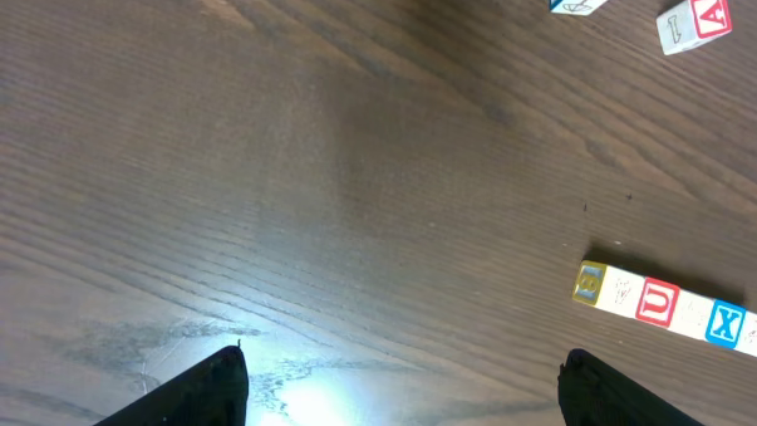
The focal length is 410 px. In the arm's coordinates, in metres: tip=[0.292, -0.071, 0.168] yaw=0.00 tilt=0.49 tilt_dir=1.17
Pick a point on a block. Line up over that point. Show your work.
Block: at (696, 23)
Going straight down, the gripper lands at: (346, 275)
Offset right in the picture ≈ 0.233 m
Offset up in the picture ≈ 0.175 m
Picture right, in the arm's axes = (cos(yaw), sin(yaw)) = (cos(0.00), sin(0.00)) = (1.000, 0.000)
Picture up, in the arm's axes = (-sin(yaw), cos(yaw)) = (0.000, 1.000)
Move = offset right * picture right + offset up * picture up = 0.233 * (1.000, 0.000) + 0.175 * (0.000, 1.000) = (0.233, 0.175) m
New position = tip + move = (0.292, -0.071) + (0.233, 0.175) = (0.525, 0.104) m
Distance to move = sqrt(0.233^2 + 0.175^2) = 0.291 m
Lined up before moving (within 0.02 m)? 0.291 >= 0.02, so no
